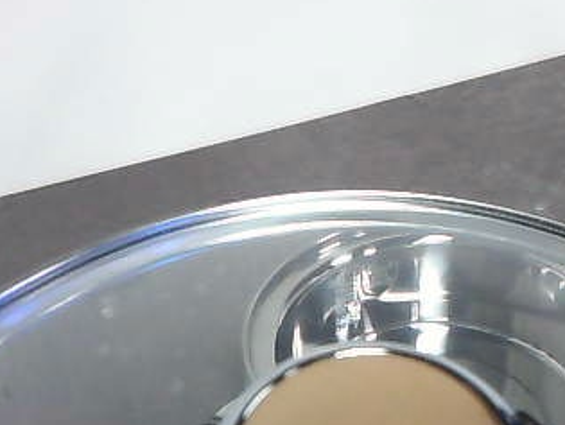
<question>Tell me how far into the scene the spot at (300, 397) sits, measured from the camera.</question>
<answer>10.9 centimetres</answer>
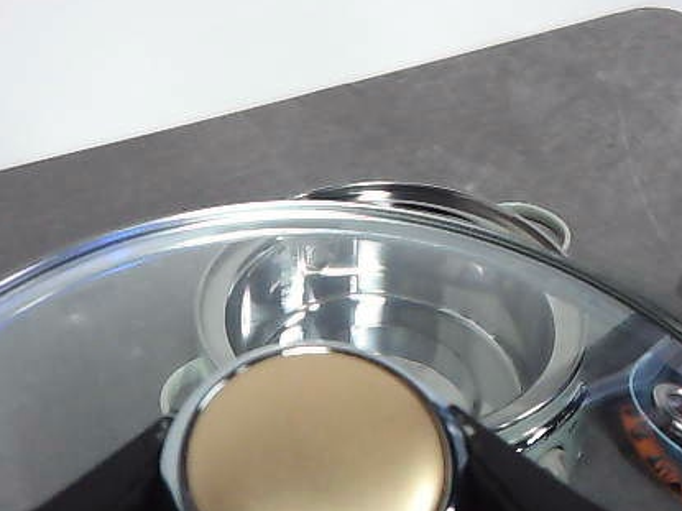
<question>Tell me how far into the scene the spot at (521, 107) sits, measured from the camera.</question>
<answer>91.9 centimetres</answer>
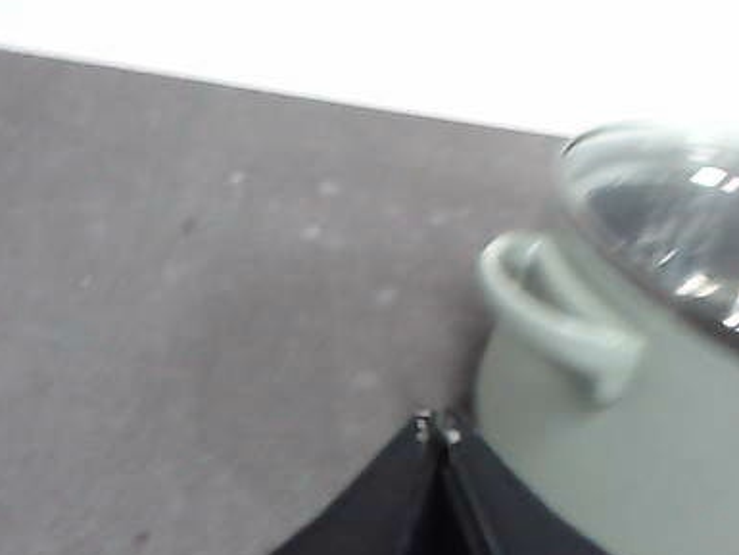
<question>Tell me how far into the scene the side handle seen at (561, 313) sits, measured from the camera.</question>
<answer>30.3 centimetres</answer>
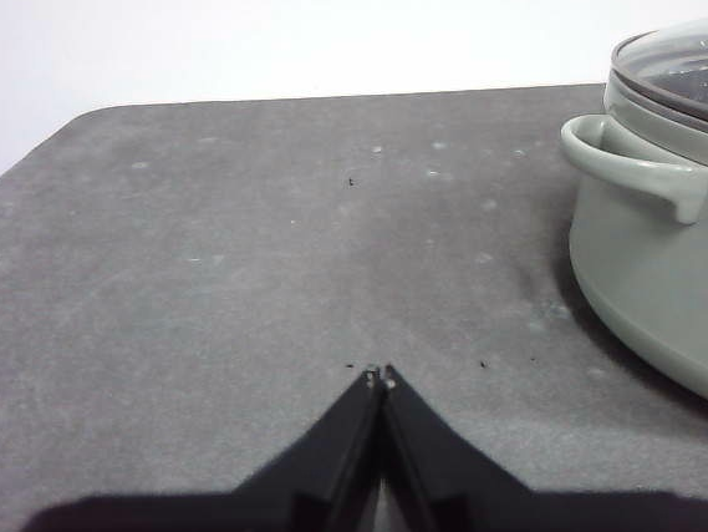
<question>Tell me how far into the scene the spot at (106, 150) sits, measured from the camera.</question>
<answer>62.5 centimetres</answer>
